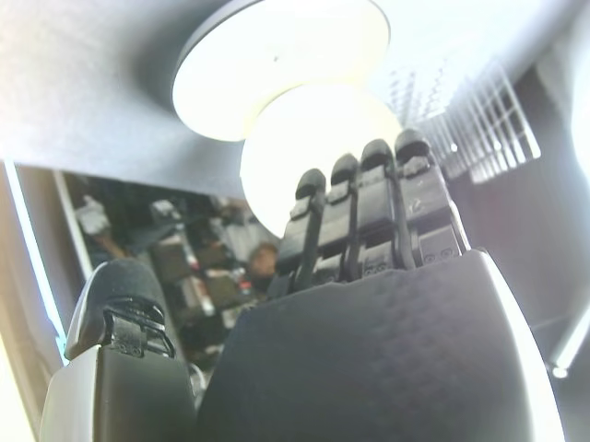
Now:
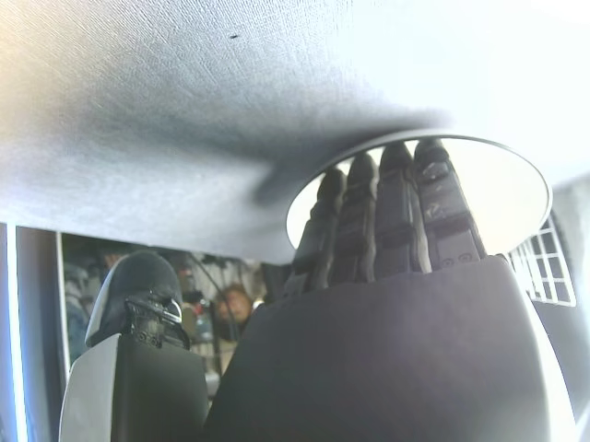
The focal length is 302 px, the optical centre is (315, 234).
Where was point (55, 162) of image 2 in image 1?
out of view
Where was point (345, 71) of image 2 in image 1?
out of view
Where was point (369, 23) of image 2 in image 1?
out of view
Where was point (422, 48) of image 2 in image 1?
out of view
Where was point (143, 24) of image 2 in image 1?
out of view
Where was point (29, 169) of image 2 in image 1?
out of view
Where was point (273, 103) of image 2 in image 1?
out of view
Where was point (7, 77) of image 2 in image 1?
out of view
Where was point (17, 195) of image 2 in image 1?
out of view
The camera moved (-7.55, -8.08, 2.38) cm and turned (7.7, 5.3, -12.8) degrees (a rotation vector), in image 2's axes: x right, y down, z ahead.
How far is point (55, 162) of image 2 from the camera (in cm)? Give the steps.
Match in image 1: out of view, so can't triangulate
Estimated depth ≈ 13.8 cm
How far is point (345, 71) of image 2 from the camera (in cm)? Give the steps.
Match in image 1: out of view, so can't triangulate
Estimated depth ≈ 11.7 cm
